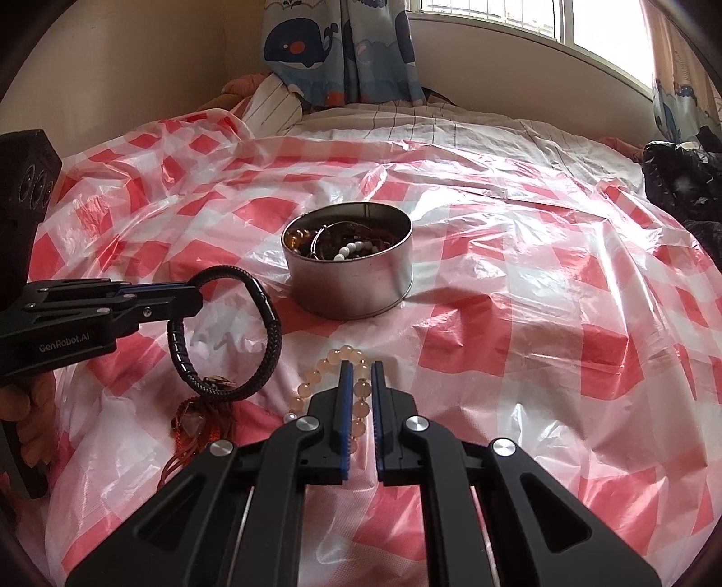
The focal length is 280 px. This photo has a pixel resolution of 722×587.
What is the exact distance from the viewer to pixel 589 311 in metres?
0.16

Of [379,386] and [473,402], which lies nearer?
[379,386]

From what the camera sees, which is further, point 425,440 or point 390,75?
point 390,75

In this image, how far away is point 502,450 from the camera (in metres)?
0.06

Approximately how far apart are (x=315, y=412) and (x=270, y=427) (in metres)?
0.07

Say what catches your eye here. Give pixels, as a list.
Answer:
- peach bead bracelet (325,365)

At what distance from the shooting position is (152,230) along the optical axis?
0.904 feet

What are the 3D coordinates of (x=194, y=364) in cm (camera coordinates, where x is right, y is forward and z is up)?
(-11.2, 15.8, -4.1)

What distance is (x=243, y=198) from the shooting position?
1.017 feet

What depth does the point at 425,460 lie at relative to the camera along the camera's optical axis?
0.07 m

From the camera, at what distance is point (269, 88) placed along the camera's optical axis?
0.59 meters

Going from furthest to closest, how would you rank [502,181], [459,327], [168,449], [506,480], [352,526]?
1. [502,181]
2. [459,327]
3. [168,449]
4. [352,526]
5. [506,480]

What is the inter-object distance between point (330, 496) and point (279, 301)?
0.462ft

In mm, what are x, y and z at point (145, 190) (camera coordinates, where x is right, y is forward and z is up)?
(-379, 345, 195)

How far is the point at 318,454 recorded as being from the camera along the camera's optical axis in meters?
0.07

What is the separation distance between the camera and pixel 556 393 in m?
0.13

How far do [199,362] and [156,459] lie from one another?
73mm

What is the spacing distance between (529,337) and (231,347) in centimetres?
19.0
